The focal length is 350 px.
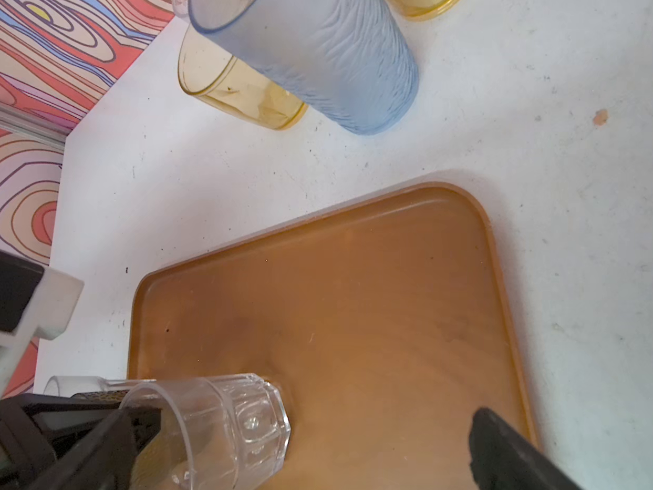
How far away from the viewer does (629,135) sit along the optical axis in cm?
18.2

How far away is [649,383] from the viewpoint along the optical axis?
0.544ft

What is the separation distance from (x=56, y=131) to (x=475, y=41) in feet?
2.769

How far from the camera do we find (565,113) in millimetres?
198

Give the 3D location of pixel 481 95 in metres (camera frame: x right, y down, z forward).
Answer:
(0.094, -0.087, 0.224)

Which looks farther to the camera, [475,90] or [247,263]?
[247,263]

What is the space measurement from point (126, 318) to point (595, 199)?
462 millimetres

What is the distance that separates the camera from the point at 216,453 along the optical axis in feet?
0.658

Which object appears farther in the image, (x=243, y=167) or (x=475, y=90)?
(x=243, y=167)

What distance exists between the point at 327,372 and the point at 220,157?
0.777 ft

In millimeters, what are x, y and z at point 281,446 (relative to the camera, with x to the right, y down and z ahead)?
(-33, 130, 250)

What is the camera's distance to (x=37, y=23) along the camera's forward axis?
20.23 inches

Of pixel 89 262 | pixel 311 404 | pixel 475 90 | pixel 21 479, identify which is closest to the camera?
pixel 21 479

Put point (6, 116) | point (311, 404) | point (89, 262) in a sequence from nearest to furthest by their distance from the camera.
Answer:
1. point (311, 404)
2. point (89, 262)
3. point (6, 116)

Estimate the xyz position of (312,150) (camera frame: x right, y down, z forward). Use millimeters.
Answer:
(-14, -75, 297)

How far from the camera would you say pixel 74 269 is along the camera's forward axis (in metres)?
0.547

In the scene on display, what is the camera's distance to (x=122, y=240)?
46.9 cm

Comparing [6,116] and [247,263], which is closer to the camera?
[247,263]

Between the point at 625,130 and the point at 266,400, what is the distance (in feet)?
0.829

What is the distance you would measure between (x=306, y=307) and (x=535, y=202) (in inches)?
6.29

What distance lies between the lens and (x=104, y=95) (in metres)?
0.604

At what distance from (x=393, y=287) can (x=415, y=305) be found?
0.057 ft

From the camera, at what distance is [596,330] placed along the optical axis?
178 mm
